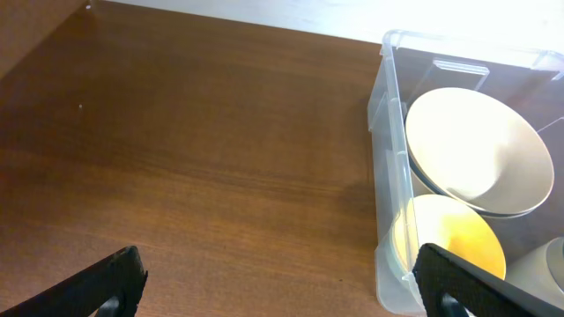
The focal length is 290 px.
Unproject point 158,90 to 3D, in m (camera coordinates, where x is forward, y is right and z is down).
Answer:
(0.515, -0.226, -0.125)

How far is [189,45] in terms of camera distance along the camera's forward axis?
0.59 meters

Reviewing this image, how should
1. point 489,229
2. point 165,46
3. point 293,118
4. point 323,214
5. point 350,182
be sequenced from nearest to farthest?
point 489,229 → point 323,214 → point 350,182 → point 293,118 → point 165,46

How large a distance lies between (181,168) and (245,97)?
176 mm

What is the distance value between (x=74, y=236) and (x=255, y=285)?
0.24 m

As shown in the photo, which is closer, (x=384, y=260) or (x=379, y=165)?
(x=384, y=260)

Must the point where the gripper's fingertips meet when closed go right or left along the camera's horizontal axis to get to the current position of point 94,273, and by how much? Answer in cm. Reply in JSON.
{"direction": "left", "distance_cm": 4.8}

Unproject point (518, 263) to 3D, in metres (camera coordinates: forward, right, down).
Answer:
(0.347, 0.289, 0.128)

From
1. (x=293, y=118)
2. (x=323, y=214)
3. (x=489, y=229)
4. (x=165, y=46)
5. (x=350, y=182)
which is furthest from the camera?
(x=165, y=46)

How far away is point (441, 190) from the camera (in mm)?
349

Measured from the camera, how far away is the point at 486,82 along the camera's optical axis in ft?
1.54

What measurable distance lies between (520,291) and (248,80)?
20.72 inches

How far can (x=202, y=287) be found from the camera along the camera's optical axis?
1.113 ft

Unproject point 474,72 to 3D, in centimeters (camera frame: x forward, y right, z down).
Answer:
(45.9, 31.0, -14.1)

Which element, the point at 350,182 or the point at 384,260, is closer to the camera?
the point at 384,260

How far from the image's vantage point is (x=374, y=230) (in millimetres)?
395

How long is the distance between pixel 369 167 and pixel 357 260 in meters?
0.15

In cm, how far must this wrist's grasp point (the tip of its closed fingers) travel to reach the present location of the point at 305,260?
28.9

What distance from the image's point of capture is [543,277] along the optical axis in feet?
0.97

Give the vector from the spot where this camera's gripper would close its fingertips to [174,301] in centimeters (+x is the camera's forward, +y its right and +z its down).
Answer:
(23.4, -12.4, 13.1)

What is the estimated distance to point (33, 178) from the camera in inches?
15.84

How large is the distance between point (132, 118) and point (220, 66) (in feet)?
0.63

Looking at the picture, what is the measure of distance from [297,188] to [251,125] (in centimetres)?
13.9

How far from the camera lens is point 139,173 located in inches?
16.44

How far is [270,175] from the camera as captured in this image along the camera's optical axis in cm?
43.2

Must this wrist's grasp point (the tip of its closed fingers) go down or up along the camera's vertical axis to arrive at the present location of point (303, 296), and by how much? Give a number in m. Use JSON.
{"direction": "down", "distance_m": 0.131}
